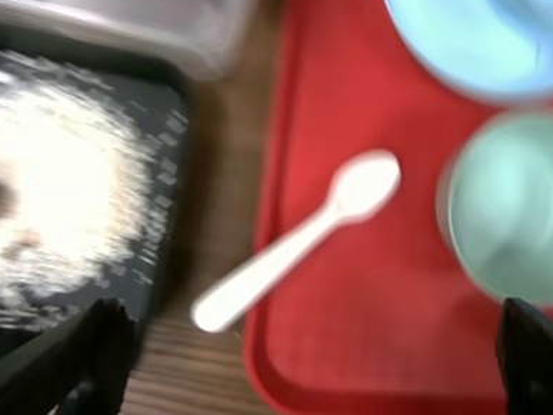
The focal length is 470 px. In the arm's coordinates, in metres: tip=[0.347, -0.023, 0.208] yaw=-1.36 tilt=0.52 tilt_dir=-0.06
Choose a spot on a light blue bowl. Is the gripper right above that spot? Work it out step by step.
Light blue bowl: at (496, 56)
Where the gripper would land: (264, 226)
Gap right in the image ≈ 0.160 m
Gap up in the image ≈ 0.117 m
Image right, in the arm's axes = (cos(yaw), sin(yaw)) = (cos(-1.36), sin(-1.36)) = (0.209, -0.978)
Image up, in the arm's axes = (-sin(yaw), cos(yaw)) = (0.978, 0.209)
Move = gap right × image right + gap up × image up = 0.160 × (0.209, -0.978) + 0.117 × (0.978, 0.209) = (0.148, -0.132) m
Goal = tip + move = (0.347, -0.023) + (0.148, -0.132) = (0.495, -0.155) m
Length of the move = √(0.148² + (-0.132)²) = 0.198 m
Lined up (within 0.02 m)? 0.198 ≥ 0.02, so no
